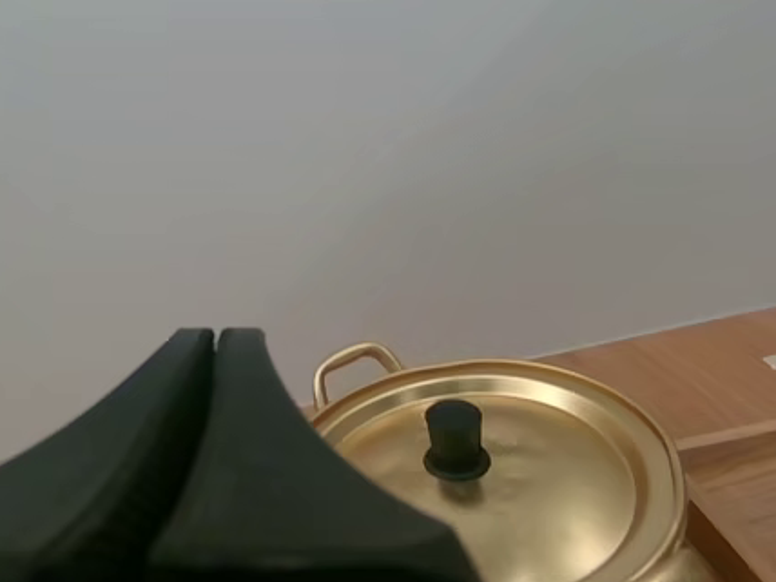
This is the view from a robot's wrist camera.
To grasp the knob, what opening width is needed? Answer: 0.021 meters
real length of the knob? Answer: 0.032 meters
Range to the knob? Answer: 0.284 meters
